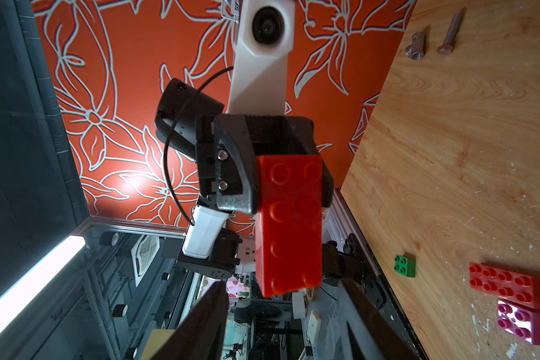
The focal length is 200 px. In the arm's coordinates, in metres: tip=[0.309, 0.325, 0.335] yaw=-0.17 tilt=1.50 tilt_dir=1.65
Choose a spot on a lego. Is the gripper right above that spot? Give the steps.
Lego: pixel (514, 289)
Going straight down, the gripper lands at: (283, 290)
Offset right in the image ≈ -0.073 m, ignoring height (the point only appears right of the landing spot because of the viewpoint)
Offset up in the image ≈ 0.059 m
Image right, in the arm's axes = (cos(yaw), sin(yaw)) = (cos(-0.17), sin(-0.17)) = (0.986, -0.169)
Image up, in the arm's axes = (-sin(yaw), cos(yaw)) = (0.169, 0.986)
Move = offset right * image right + offset up * image up = -0.073 * (0.986, -0.169) + 0.059 * (0.169, 0.986) = (-0.062, 0.071) m
Goal = tip + move = (0.309, 0.325) + (-0.062, 0.071) = (0.247, 0.396) m
Distance to move = sqrt((-0.062)^2 + 0.071^2) = 0.094 m
Lined up (within 0.02 m)? 0.094 >= 0.02, so no
